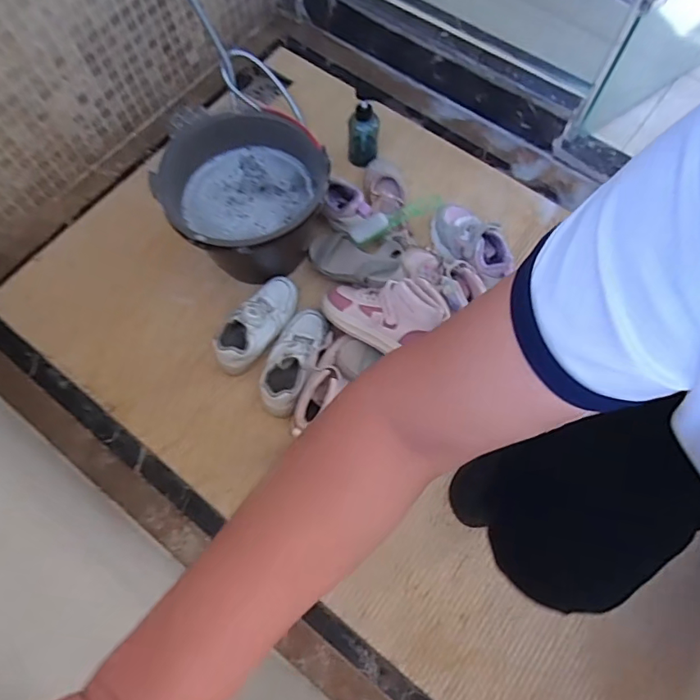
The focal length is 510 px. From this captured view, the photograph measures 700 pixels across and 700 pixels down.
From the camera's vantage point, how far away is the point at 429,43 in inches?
43.83

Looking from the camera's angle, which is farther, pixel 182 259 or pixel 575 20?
pixel 575 20

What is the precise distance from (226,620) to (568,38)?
1.541m

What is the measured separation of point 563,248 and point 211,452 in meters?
0.765

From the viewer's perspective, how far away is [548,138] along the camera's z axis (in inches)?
42.31

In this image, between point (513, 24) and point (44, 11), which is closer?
point (44, 11)

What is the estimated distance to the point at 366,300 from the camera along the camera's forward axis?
0.870 m

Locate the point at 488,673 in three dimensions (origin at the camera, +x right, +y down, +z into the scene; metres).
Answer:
(0.208, 0.483, 0.757)

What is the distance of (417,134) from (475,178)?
0.169m

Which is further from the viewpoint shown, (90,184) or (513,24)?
(513,24)

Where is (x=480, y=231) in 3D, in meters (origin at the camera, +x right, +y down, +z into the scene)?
(0.241, -0.218, 0.934)

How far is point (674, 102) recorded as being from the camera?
112.5cm

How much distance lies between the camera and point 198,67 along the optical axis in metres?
1.204

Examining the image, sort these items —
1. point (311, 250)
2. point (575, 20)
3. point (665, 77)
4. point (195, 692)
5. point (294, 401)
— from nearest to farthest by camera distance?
point (195, 692), point (294, 401), point (311, 250), point (665, 77), point (575, 20)

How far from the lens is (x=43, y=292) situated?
982 millimetres

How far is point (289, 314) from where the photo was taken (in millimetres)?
941

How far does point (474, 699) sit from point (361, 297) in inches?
25.18

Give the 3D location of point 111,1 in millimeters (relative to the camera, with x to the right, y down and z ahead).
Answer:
(-446, -654, 949)

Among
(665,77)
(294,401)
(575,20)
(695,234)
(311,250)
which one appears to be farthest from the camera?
(575,20)

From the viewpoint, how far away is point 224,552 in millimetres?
276

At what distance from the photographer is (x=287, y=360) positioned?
2.779ft

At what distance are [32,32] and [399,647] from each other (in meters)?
1.175

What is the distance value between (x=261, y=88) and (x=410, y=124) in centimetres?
37.6
